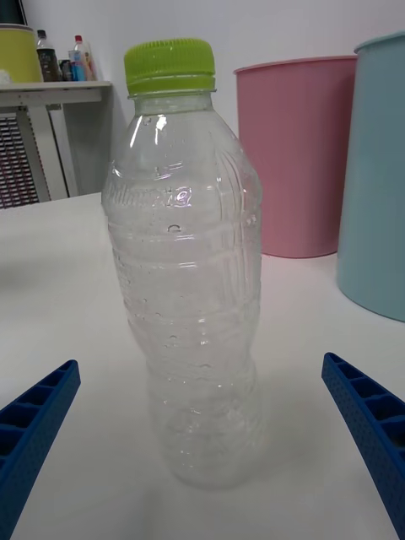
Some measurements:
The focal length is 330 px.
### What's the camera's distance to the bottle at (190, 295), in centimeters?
12.0 cm

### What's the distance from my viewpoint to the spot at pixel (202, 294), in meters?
0.120 m

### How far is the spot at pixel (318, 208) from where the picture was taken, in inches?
15.7 in

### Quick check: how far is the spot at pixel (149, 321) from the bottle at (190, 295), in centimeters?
2.1 cm

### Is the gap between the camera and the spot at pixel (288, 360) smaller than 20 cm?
No

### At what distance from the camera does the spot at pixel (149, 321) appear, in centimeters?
12.9 cm

